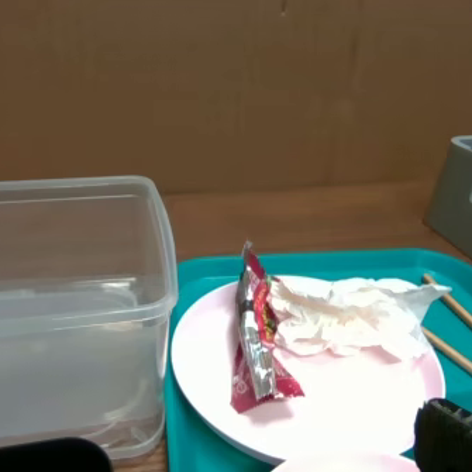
1. How far am I from the plate @ [369, 389], measured at the fingertips? Use m.
0.260
2. how far ahead of the gripper tips is the napkin @ [344, 316] along its axis
Use m.
0.221
3. Checking alignment with the napkin @ [344, 316]: does the arm go left or right?
right
